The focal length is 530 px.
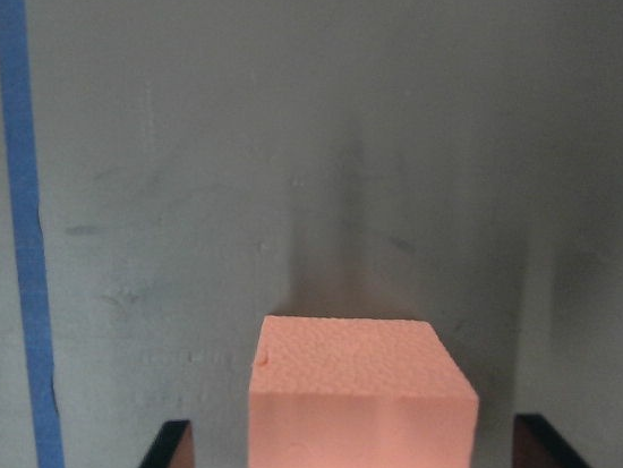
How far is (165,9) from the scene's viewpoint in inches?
6.71

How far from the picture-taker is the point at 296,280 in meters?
0.186

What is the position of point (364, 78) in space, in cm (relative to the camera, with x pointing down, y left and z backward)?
(-5.1, -1.7, -17.5)

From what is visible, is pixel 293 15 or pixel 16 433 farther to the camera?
pixel 16 433

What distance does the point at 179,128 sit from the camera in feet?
0.580

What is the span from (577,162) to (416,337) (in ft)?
0.267

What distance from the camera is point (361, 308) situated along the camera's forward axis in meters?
0.188

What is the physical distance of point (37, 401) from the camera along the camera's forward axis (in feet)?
0.632

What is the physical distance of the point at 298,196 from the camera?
0.594ft

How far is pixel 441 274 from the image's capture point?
0.186 meters

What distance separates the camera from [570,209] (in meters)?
0.183

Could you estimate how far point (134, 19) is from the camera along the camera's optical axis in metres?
0.171

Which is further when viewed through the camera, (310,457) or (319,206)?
(319,206)

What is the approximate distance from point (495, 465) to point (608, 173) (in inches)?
4.52

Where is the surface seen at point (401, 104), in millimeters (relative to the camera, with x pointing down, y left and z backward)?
(-43, -30, -176)

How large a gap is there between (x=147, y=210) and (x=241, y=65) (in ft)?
0.192

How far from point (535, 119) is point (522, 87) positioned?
11 mm

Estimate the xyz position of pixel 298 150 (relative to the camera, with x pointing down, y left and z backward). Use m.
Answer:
(-0.028, 0.004, -0.178)

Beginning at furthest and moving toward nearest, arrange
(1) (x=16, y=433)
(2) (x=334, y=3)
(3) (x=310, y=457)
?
(1) (x=16, y=433), (2) (x=334, y=3), (3) (x=310, y=457)

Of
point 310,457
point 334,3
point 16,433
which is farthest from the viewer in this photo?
point 16,433

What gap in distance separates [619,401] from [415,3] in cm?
16.1

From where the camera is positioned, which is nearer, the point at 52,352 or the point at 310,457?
the point at 310,457

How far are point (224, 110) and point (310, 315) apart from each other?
0.253ft
